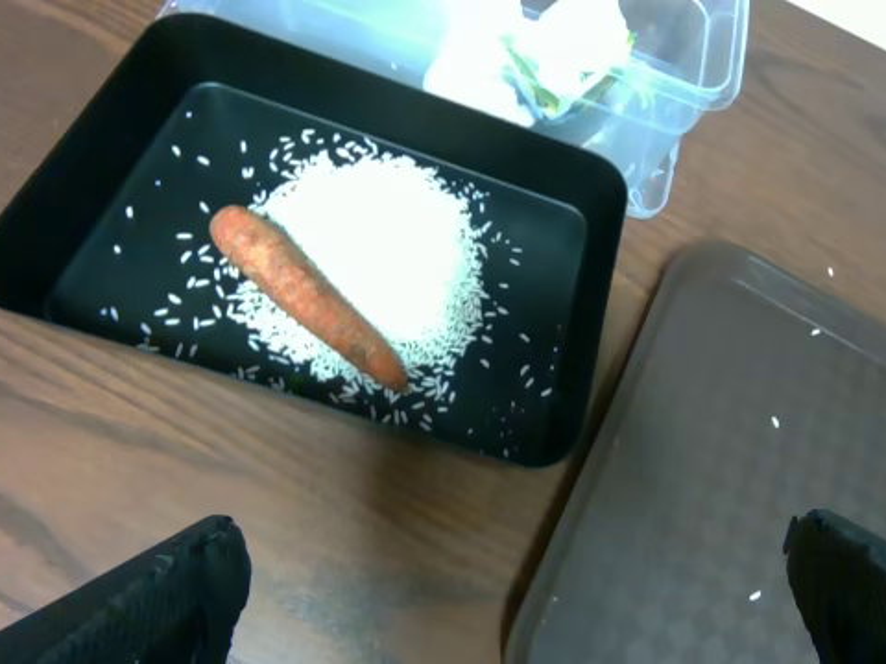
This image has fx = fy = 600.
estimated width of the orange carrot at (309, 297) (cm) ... 2.5
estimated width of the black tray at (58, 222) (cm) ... 18.1
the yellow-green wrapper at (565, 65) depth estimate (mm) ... 326
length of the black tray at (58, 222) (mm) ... 275
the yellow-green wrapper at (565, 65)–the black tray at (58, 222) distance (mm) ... 267
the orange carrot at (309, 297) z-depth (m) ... 0.294
